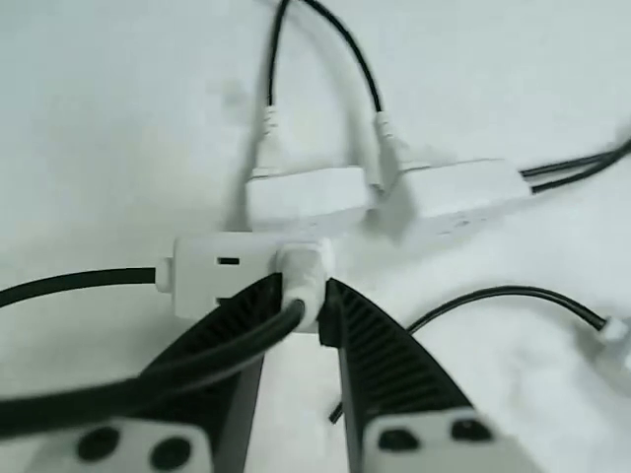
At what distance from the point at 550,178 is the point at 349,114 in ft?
0.33

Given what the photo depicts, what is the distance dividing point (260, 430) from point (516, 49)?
21.7cm

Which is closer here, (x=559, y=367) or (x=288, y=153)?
(x=559, y=367)

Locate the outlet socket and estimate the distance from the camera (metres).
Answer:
(208, 277), 0.144 metres

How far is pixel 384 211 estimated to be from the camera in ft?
0.66

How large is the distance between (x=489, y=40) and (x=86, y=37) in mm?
214

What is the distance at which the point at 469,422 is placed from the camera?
0.264 feet

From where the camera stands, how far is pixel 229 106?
0.743 feet

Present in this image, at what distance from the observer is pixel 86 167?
0.23m

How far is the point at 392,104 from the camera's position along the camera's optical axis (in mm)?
222

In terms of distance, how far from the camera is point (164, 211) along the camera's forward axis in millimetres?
215

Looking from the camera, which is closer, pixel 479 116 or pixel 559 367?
pixel 559 367

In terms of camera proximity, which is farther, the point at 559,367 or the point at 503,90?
the point at 503,90

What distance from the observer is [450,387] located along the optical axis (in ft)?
0.30

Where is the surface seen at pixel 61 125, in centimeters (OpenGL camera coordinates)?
(-12.8, 5.4, -23.3)

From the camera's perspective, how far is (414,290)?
19.7 cm

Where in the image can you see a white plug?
(304, 262)

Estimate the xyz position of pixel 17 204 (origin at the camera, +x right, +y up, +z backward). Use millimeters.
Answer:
(-145, 13, -223)

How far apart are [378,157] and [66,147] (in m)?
0.16
